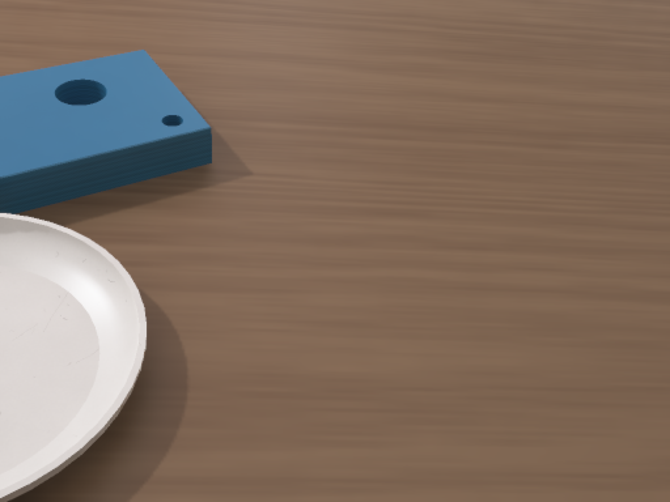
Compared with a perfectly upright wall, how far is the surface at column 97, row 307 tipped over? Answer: 69 degrees
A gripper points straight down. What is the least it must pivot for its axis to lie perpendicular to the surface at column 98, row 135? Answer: 0 degrees
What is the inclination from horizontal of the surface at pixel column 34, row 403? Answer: 0 degrees
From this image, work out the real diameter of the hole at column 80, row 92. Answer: 22 mm
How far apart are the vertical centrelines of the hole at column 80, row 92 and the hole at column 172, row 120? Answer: 46 mm
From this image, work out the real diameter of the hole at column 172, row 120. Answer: 9 mm
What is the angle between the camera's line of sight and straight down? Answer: 50 degrees
